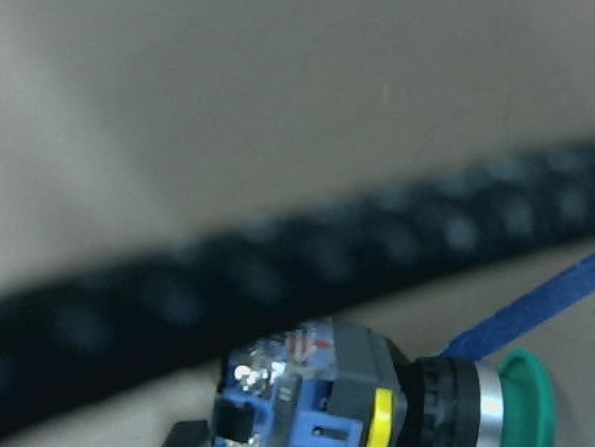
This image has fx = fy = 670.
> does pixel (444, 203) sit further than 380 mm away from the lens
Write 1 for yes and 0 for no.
0
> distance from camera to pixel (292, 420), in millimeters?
152 mm
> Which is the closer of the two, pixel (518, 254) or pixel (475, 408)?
Pixel (475, 408)
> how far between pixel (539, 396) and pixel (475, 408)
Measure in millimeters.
16 mm
